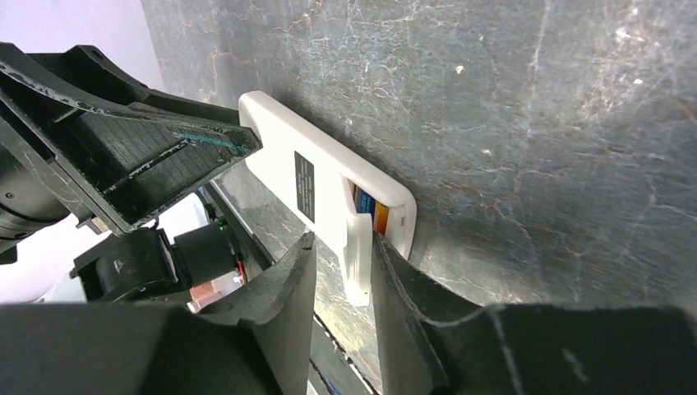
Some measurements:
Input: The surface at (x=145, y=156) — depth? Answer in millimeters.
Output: 189 mm
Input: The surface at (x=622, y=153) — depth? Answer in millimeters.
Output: 79 mm
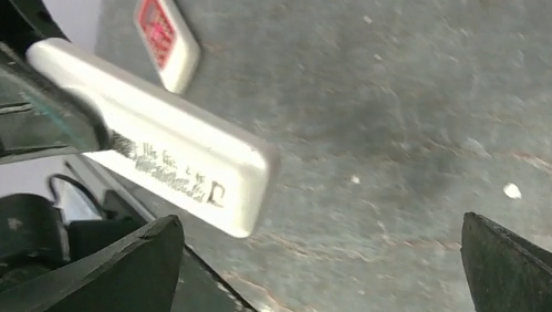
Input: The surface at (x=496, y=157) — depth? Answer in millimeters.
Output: 215 mm
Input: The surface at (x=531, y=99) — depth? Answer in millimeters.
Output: 203 mm
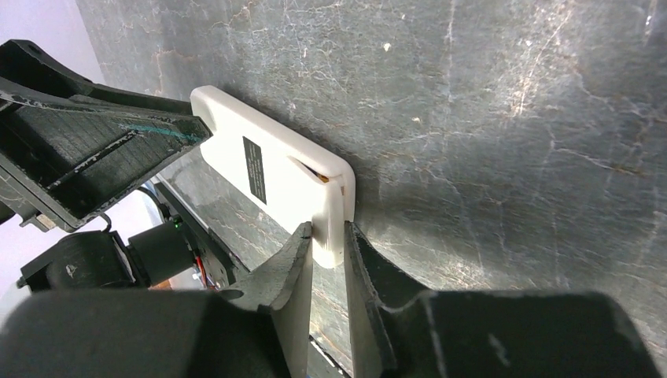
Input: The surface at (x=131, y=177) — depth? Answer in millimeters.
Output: 188 mm
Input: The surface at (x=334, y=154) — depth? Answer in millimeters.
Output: 150 mm
